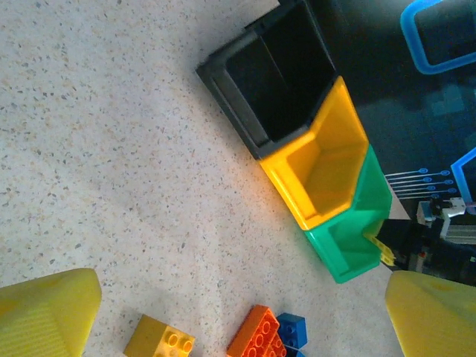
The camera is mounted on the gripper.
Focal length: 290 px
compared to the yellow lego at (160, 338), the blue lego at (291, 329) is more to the right in this shot.
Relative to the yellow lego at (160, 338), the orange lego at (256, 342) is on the right in the image.
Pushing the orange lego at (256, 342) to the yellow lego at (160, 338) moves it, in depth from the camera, closer
